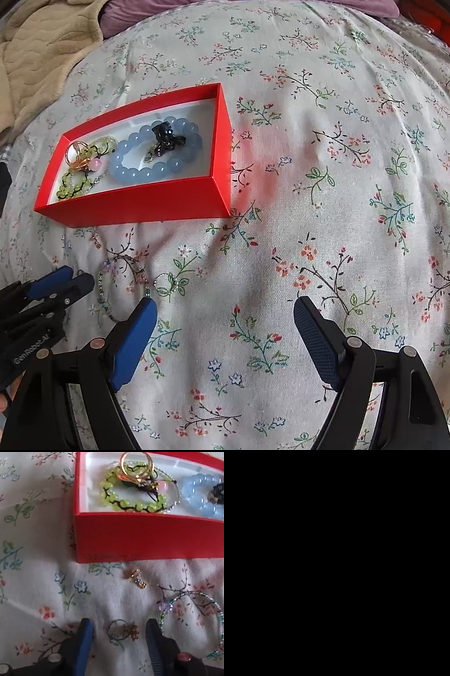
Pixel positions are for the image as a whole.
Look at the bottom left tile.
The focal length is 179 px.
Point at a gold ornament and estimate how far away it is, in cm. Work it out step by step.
Position in the image: (124, 630)
Opposite edges: (121, 619), (123, 639)
Span in pixels = sqrt((123 - 121)**2 + (639 - 619)**2) = 20 px
Physical span ~ 1.5 cm
Distance = focal length * physical span / span in pixels = 179 * 1.5 / 20 = 13.4 cm
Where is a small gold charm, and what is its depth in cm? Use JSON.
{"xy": [135, 578], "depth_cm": 13.8}
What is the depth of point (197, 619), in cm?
13.6
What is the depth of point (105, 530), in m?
0.10
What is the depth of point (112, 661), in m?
0.11
